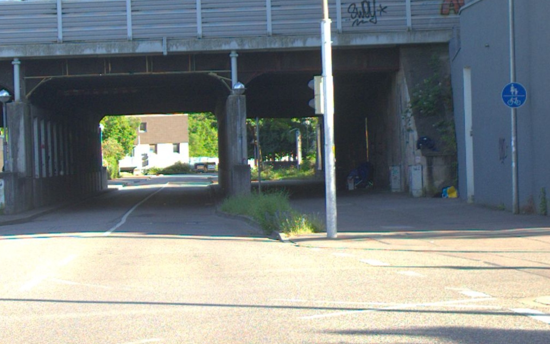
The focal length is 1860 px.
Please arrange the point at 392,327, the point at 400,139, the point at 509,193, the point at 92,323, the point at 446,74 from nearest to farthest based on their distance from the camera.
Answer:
the point at 392,327, the point at 92,323, the point at 509,193, the point at 446,74, the point at 400,139

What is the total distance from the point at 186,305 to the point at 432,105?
150 feet

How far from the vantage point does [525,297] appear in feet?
63.4

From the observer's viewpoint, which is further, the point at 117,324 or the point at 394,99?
the point at 394,99

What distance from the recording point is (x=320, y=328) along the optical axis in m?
16.0

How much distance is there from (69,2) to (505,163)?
22.1m

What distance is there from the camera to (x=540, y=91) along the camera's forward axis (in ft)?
143

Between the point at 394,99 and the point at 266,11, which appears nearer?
the point at 266,11

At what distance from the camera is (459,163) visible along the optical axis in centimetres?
6146

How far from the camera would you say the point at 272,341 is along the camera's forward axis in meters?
14.9

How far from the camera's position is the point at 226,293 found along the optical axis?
20.4 meters

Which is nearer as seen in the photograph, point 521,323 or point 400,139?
point 521,323

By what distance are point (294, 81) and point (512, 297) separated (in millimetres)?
57671

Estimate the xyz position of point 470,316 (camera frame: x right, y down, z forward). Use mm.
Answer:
(1771, 1294, 16954)

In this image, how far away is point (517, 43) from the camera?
47.7 meters

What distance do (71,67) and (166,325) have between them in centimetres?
5257

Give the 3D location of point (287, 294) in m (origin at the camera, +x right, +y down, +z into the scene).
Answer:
(0.13, 1.30, 20.03)

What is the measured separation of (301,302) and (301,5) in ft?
159

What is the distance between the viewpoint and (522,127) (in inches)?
1863

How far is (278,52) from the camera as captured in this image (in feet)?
225

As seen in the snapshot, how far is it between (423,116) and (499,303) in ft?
150

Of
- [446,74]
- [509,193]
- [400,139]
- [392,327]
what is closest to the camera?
[392,327]

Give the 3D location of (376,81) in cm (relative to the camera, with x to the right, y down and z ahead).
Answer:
(422, -373, 7757)
